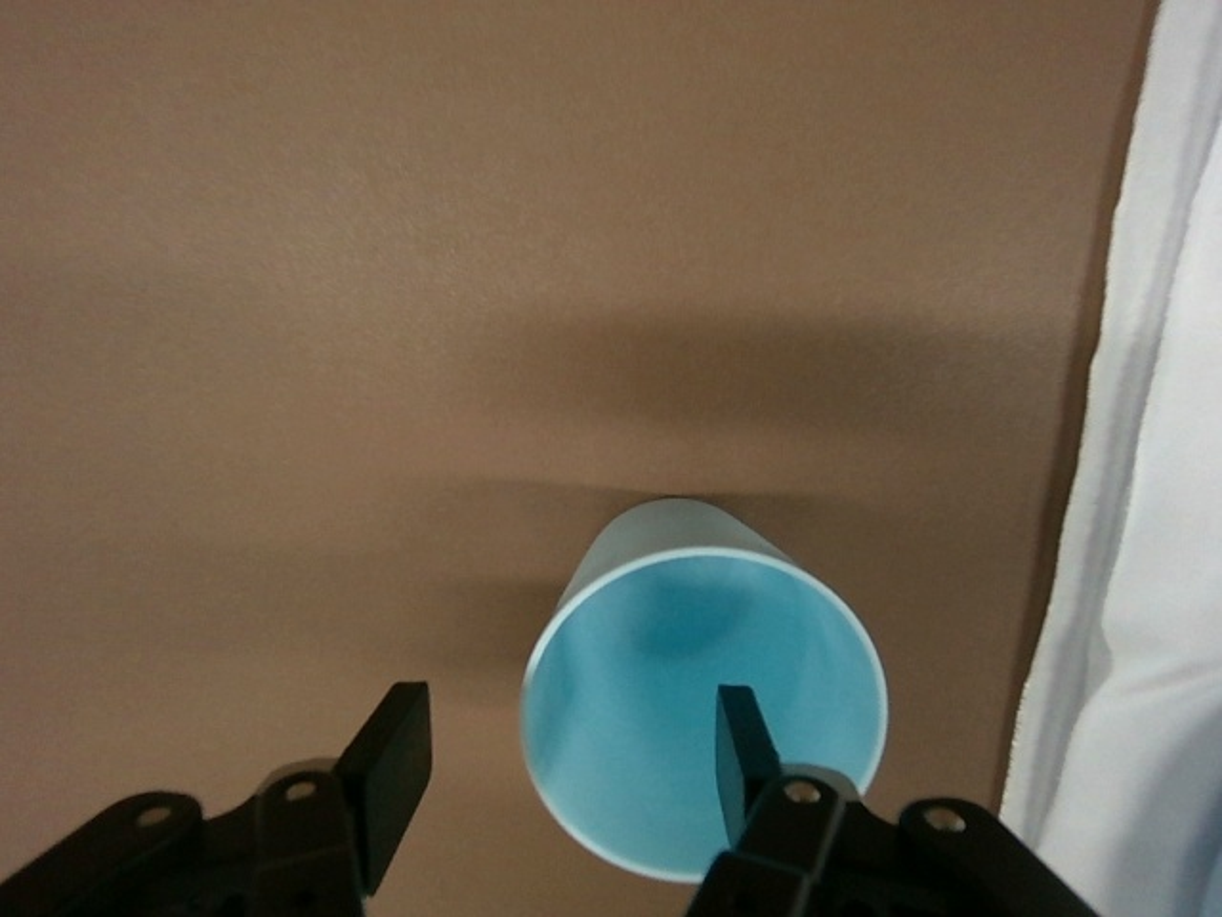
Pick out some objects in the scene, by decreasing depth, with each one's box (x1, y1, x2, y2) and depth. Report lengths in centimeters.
- white cloth: [1002, 0, 1222, 917]; 24.9 cm
- light blue cup: [521, 499, 888, 883]; 23.7 cm

